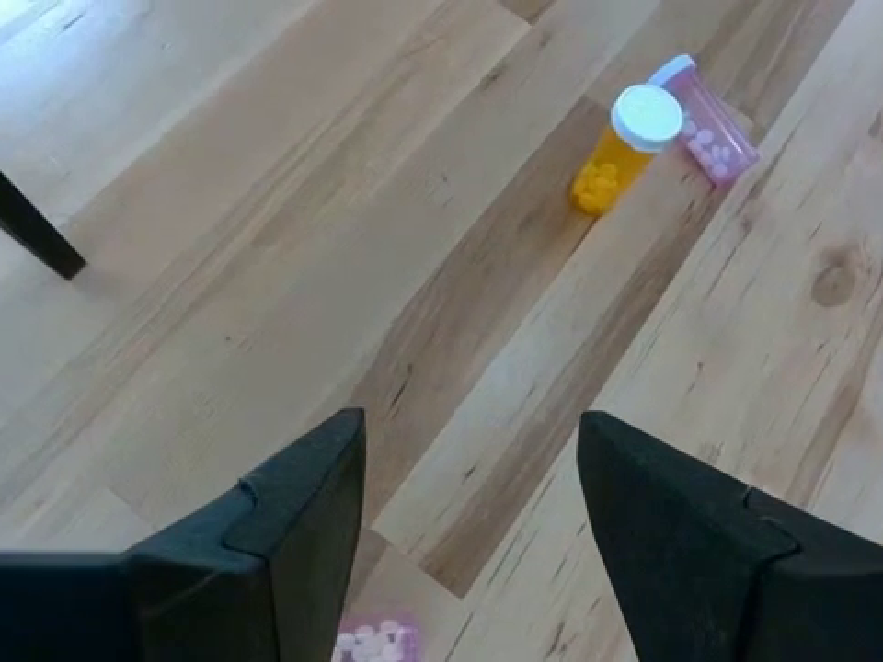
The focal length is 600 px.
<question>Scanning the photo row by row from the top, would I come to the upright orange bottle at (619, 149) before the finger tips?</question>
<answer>Yes.</answer>
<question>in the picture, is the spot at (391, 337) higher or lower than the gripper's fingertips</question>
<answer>In the picture, the spot at (391, 337) appears higher than the gripper's fingertips.</answer>
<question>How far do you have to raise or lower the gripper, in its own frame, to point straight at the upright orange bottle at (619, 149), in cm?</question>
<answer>Move the gripper 4.4 cm up.</answer>
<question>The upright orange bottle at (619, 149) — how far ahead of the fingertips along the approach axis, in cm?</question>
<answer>15.6 cm forward.</answer>
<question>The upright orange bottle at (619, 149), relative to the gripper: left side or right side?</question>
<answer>My answer: right.</answer>
